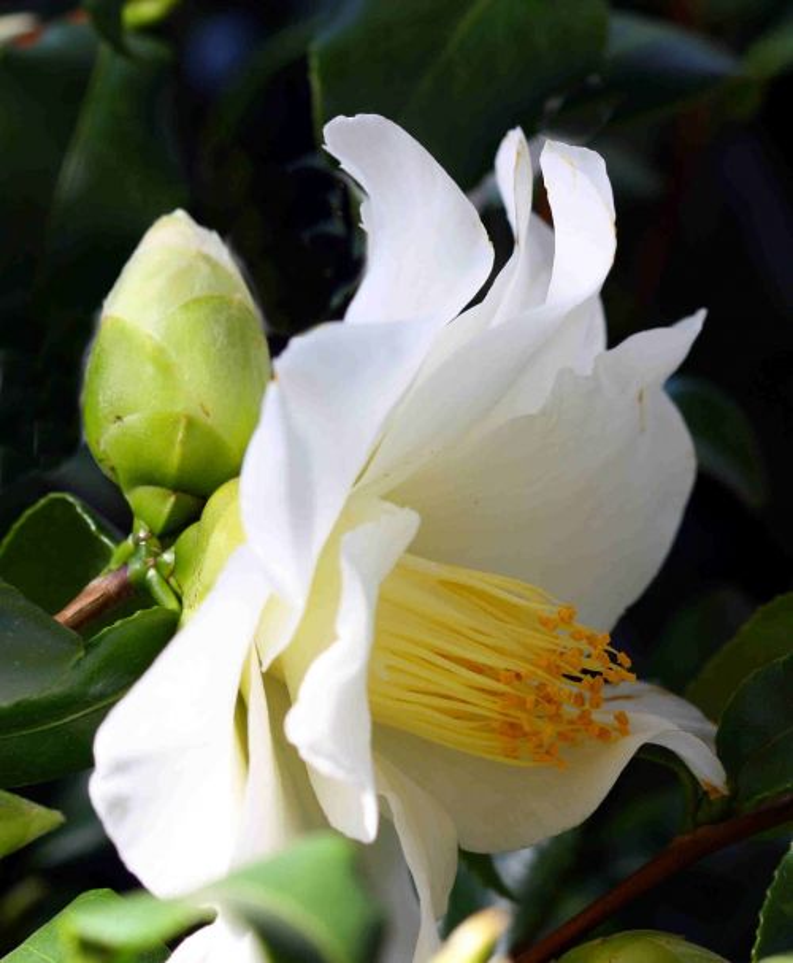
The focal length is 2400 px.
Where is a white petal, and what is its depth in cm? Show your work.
Position in the image: (183, 744)
Endpoints: (148, 887), (243, 548)
Apparent span = √((243 − 148)² + (887 − 548)²) = 352 px
True span ≈ 3.2 cm
Depth = focal length × true span ÷ apparent span = 2400 × 3.2 ÷ 352 = 21.8 cm
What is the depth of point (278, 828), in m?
0.228
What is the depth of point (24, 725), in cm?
24.0
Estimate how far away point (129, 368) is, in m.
0.251
